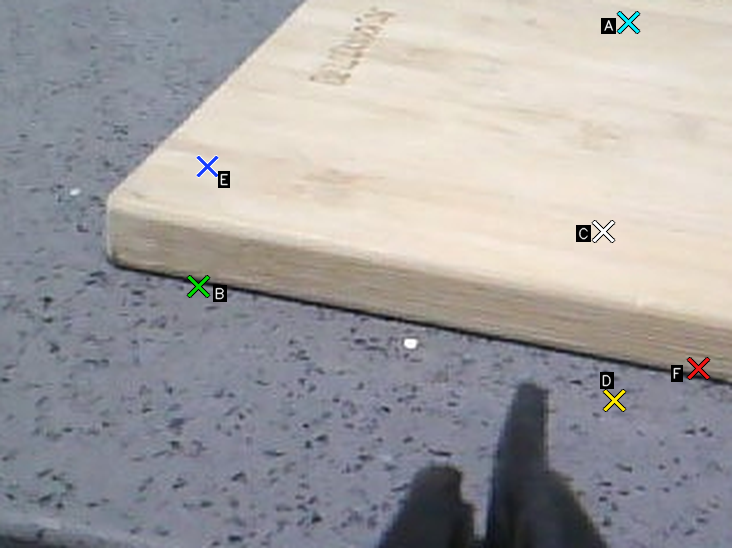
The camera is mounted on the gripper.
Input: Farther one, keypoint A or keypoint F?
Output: Probably keypoint A.
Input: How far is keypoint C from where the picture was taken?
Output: It's about 26.2 cm away.
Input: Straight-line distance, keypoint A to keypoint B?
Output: About 20.7 cm, straight-line.
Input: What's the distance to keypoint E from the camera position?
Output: The depth is 27.5 cm.
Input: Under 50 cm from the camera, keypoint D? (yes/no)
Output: yes
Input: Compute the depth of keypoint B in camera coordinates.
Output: Close to 26.1 cm.
